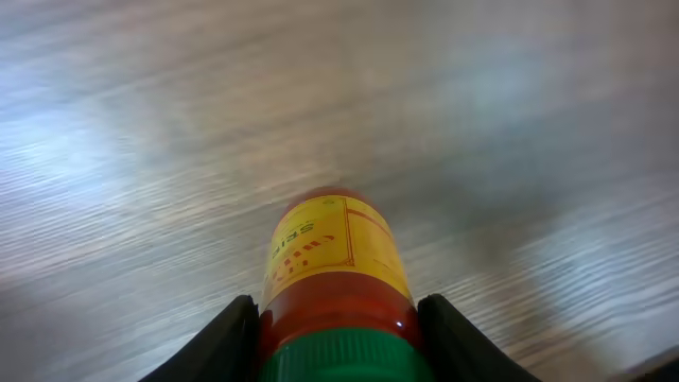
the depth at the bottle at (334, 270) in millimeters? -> 87 mm
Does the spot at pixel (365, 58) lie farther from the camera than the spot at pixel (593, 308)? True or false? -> false
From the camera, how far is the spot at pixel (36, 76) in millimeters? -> 212 mm
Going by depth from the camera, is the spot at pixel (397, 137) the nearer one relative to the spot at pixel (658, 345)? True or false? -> true
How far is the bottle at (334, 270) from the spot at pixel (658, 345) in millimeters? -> 522 mm
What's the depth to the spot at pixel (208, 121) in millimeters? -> 240 mm
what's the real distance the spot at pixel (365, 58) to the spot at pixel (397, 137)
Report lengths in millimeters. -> 64 mm
